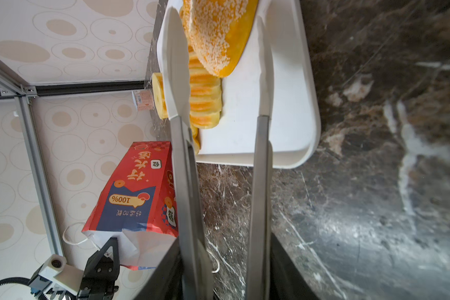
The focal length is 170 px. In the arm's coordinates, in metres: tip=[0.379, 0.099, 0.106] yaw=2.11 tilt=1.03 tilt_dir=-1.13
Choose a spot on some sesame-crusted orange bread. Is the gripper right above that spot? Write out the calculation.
Sesame-crusted orange bread: pixel (217, 13)
Where the gripper would land: (324, 185)
Gap right in the image ≈ -0.083 m
Gap up in the image ≈ 0.121 m
Image right, in the arm's axes = (cos(yaw), sin(yaw)) = (cos(2.11), sin(2.11)) = (-0.513, 0.858)
Image up, in the arm's axes = (-sin(yaw), cos(yaw)) = (-0.858, -0.513)
Move = gap right × image right + gap up × image up = -0.083 × (-0.513, 0.858) + 0.121 × (-0.858, -0.513) = (-0.061, -0.133) m
Goal = tip + move = (0.379, 0.099) + (-0.061, -0.133) = (0.318, -0.034) m
Distance to move = √((-0.061)² + (-0.133)²) = 0.146 m
Lined up (within 0.02 m)? 0.146 ≥ 0.02, so no
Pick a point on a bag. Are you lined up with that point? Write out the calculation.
Bag: pixel (134, 213)
Where the gripper would land: (324, 185)
Gap right in the image ≈ -0.280 m
Gap up in the image ≈ -0.175 m
Image right, in the arm's axes = (cos(yaw), sin(yaw)) = (cos(2.11), sin(2.11)) = (-0.513, 0.858)
Image up, in the arm's axes = (-sin(yaw), cos(yaw)) = (-0.858, -0.513)
Move = gap right × image right + gap up × image up = -0.280 × (-0.513, 0.858) + (-0.175) × (-0.858, -0.513) = (0.294, -0.150) m
Goal = tip + move = (0.379, 0.099) + (0.294, -0.150) = (0.673, -0.051) m
Distance to move = √(0.294² + (-0.150)²) = 0.330 m
Lined up (within 0.02 m)? 0.330 ≥ 0.02, so no
